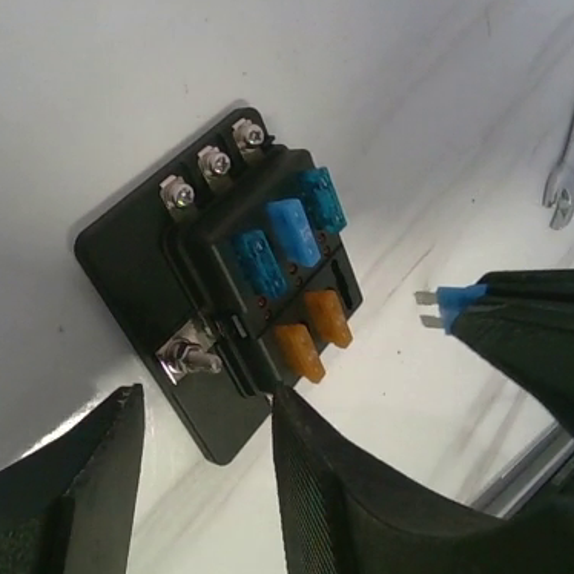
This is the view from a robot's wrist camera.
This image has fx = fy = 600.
Identify whether the blue fuse at (293,234) is left or right of the gripper in the image. -> Right
Sideways, where's the small amber fuse at (293,339) compared to the fingertips? -> Right: 29 millimeters
What distance is the small amber fuse at (293,339) from the camera at? -> About 160 millimeters
